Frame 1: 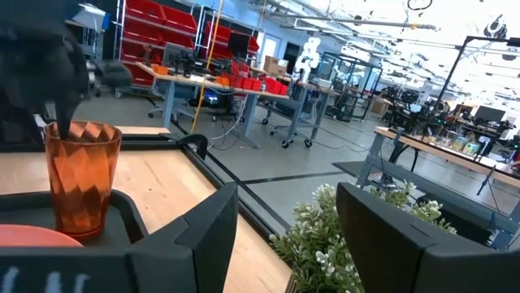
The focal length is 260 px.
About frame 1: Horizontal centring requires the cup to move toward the right.
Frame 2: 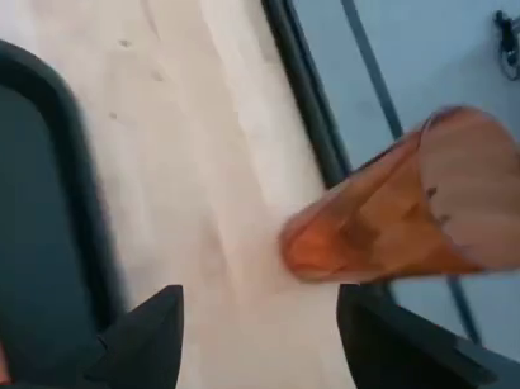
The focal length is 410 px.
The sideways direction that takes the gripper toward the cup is right.
